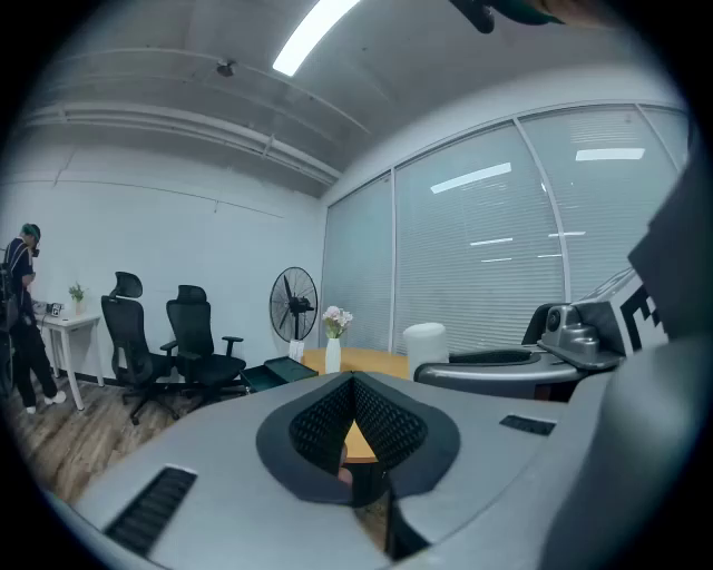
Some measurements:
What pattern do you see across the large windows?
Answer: The windows show thin horizontal lines from blinds.
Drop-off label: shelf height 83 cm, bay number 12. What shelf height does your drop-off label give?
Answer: 83 cm
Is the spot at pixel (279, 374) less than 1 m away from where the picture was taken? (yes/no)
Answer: yes
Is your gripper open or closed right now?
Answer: The gripper looks open at its base, with its two fingers meeting at the tips.
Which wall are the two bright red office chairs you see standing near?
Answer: The chairs are black, by the white wall.
